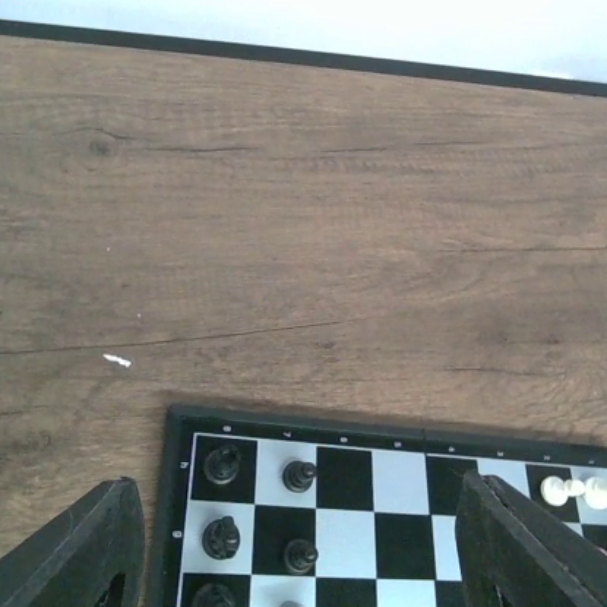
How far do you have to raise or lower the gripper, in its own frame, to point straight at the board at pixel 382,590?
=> Down: 0.174 metres
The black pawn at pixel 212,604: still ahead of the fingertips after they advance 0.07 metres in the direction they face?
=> Yes
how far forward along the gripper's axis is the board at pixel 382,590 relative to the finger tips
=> 0.123 metres
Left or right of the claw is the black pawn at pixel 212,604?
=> Left
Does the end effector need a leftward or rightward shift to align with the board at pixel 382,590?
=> Right
